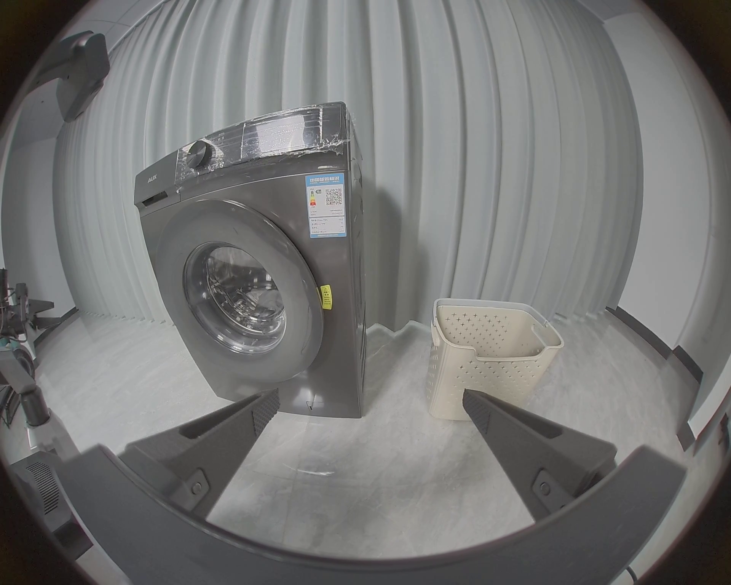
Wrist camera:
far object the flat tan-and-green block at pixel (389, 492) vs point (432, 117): not in view
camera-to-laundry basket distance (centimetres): 46
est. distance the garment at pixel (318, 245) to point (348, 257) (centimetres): not in this picture
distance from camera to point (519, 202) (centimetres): 75
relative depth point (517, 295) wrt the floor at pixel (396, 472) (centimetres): 52
